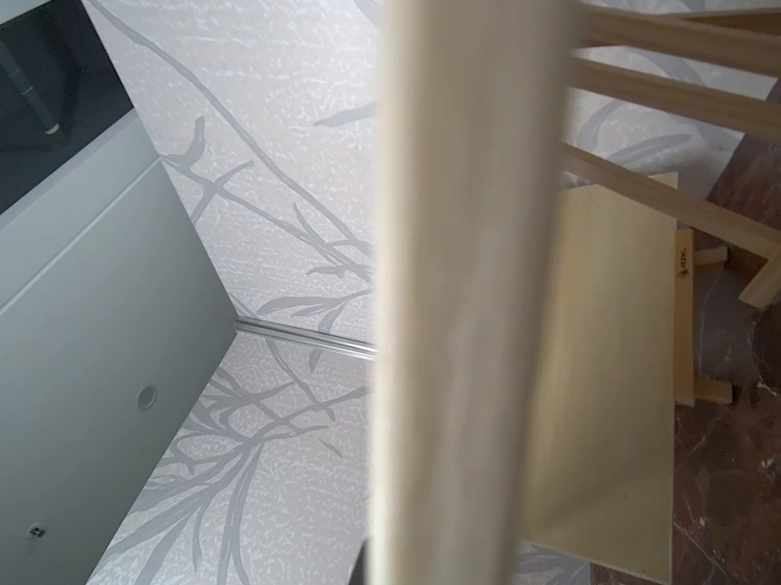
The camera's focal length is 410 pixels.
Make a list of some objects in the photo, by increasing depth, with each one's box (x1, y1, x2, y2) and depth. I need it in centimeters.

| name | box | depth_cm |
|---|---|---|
| small wooden easel | [673, 229, 733, 406] | 42.2 |
| wooden board | [524, 185, 676, 584] | 45.0 |

